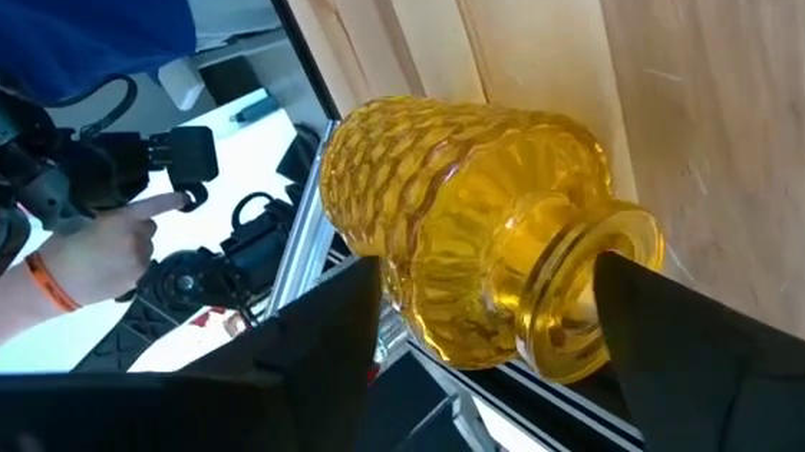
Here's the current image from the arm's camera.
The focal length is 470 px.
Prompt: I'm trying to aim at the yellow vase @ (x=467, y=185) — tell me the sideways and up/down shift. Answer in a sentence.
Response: Aiming the tool tip at the yellow vase without moving forward requires 6 mm to the left and 22 mm up.

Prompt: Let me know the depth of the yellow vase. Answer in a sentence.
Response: Along the camera's viewing axis, the yellow vase is 99 mm out.

